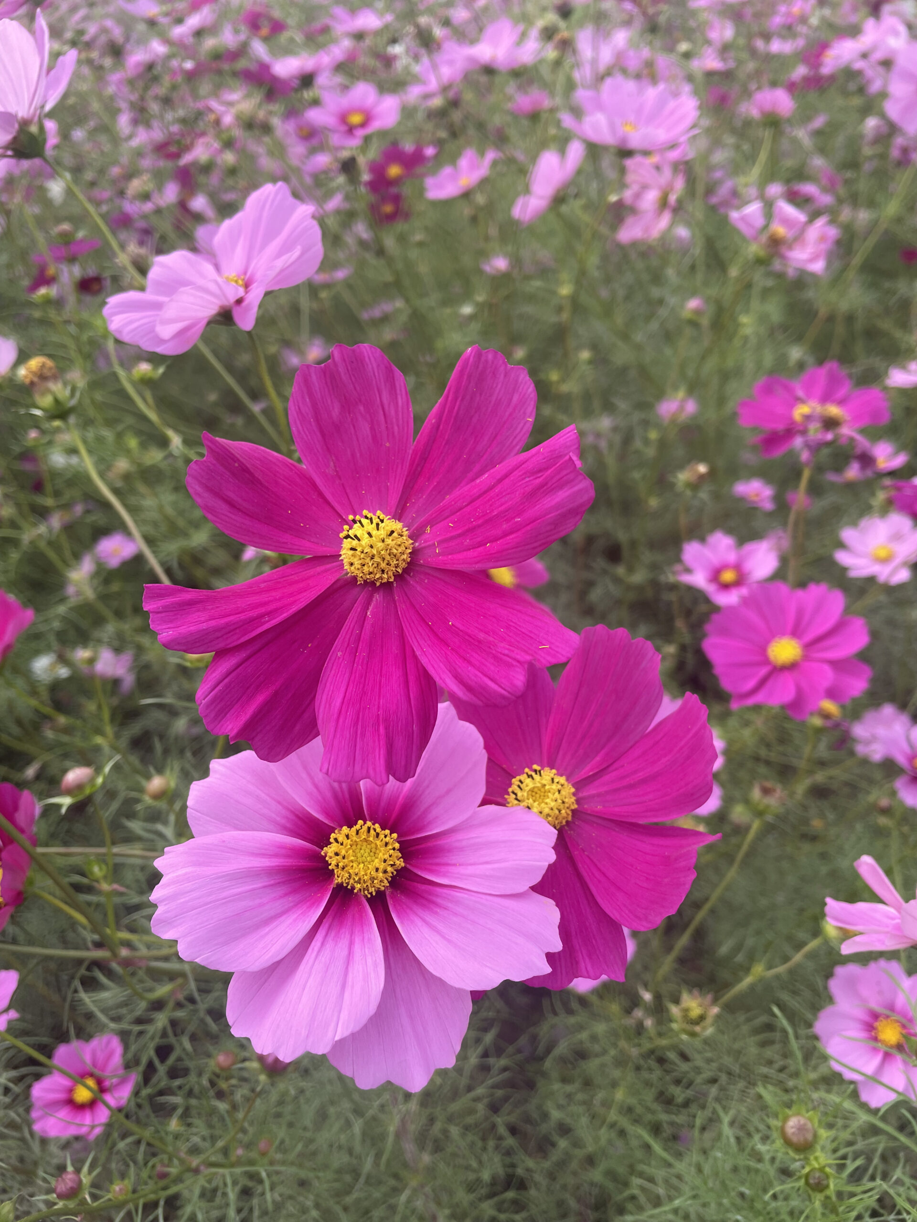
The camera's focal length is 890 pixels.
width (the flower disc floret near (x=363, y=857)): 15 mm
width (the pink petal near (x=374, y=695)): 23 mm
approx. length of the pink petal near (x=374, y=695): 38 mm
grip width for the pale pink cosmos flower near (x=361, y=904): 80 mm
straight-line distance the flower disc floret near (x=363, y=857) to the pink petal near (x=374, y=695): 38 mm
